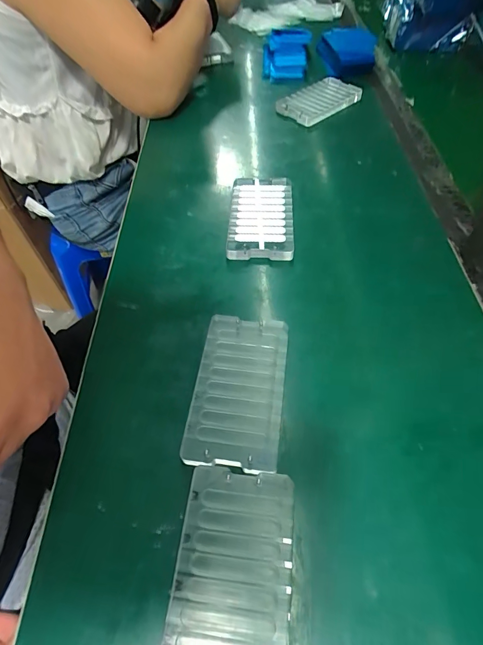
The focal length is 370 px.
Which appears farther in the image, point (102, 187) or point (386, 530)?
point (102, 187)

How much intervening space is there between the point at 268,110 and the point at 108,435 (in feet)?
1.616

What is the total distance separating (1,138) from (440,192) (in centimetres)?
69.9

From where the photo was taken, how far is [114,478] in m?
0.256

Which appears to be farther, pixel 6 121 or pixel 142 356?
pixel 6 121

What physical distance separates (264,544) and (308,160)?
1.380 ft

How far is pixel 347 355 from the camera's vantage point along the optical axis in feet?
1.022

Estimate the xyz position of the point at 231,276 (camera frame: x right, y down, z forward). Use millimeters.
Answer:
(-10, -45, 361)

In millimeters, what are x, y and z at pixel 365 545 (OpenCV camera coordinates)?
(77, 139, 229)

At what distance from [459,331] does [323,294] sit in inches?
4.68

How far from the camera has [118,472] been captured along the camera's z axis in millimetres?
258

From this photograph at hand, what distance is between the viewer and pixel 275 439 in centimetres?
25.8

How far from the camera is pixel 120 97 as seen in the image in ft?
1.720

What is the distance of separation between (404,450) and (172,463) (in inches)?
6.51

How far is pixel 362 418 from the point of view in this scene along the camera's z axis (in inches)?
10.90

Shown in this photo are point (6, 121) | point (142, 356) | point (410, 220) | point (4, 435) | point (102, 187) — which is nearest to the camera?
point (4, 435)

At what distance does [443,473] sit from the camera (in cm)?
25.1

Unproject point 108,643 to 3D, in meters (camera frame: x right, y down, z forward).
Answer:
(-0.075, 0.180, 0.206)

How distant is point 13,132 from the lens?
0.609 m

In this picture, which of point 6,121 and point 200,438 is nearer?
point 200,438

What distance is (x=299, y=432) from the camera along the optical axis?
0.270m

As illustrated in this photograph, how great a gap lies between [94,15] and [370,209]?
43.0 cm

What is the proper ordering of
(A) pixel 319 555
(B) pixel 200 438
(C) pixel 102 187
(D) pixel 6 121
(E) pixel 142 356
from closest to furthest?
(A) pixel 319 555
(B) pixel 200 438
(E) pixel 142 356
(D) pixel 6 121
(C) pixel 102 187
